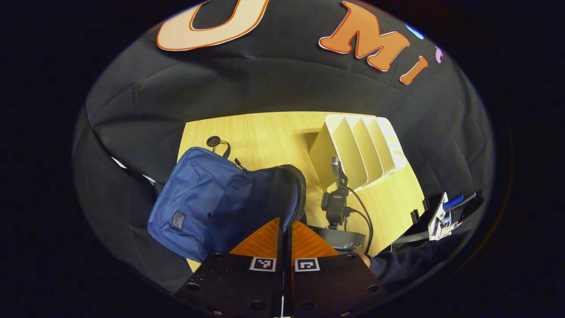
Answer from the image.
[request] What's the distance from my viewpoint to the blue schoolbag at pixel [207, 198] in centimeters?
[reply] The camera is 31.1 cm from the blue schoolbag at pixel [207, 198].
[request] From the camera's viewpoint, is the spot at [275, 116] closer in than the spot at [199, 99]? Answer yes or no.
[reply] No
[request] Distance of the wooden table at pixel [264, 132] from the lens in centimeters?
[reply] It's roughly 57.3 cm from the lens.
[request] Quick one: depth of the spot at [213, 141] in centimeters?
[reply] Roughly 51.1 cm from the viewpoint.
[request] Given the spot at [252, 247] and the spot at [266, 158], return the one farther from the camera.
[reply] The spot at [266, 158] is more distant.
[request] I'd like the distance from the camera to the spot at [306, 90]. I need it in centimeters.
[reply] Maybe 49.3 cm.
